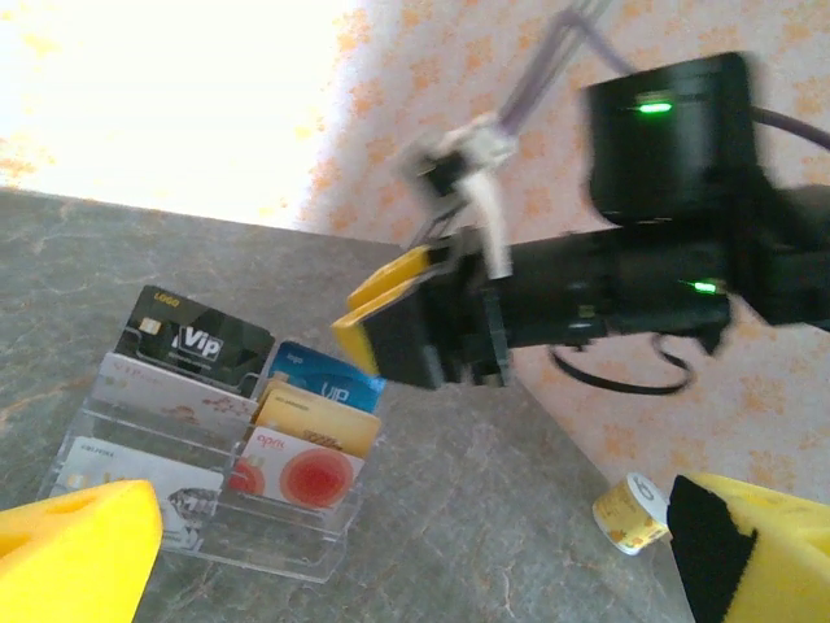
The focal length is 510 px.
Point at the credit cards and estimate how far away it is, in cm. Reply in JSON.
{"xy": [279, 415], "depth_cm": 36.2}
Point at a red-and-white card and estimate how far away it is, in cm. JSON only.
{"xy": [292, 474], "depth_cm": 37.2}
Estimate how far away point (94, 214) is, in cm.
54.5
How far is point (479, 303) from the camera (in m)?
0.237
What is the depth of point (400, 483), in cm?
49.5
